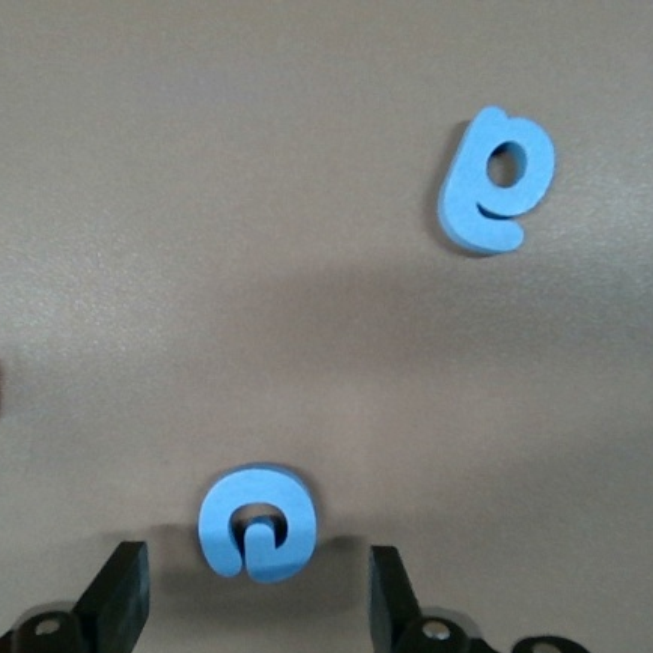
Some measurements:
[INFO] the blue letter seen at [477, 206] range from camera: 14.8 centimeters.
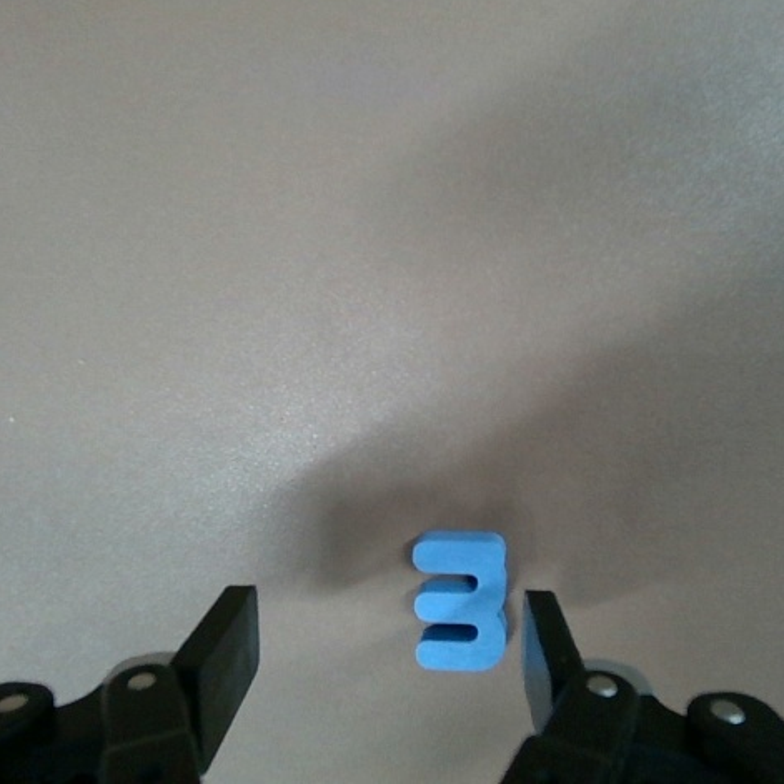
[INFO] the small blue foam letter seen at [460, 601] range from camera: 17.0 centimeters.
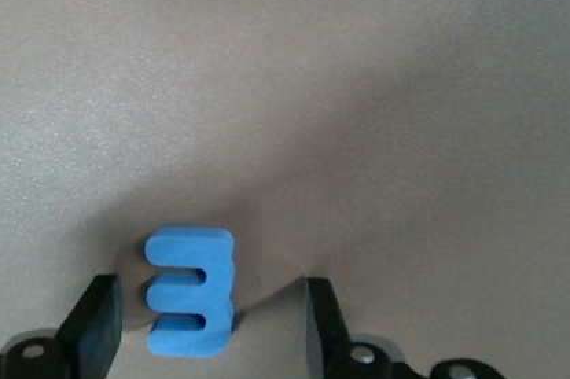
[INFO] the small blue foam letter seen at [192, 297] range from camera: 15.0 centimeters.
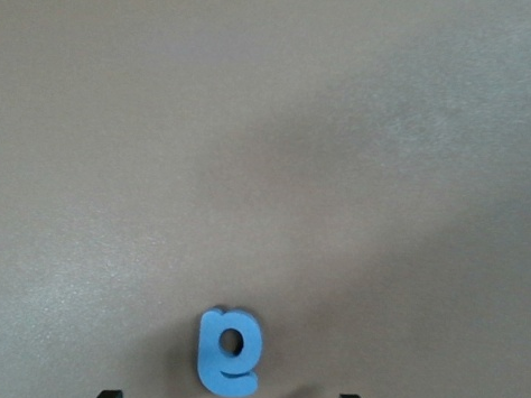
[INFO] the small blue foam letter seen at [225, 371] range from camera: 16.6 centimeters.
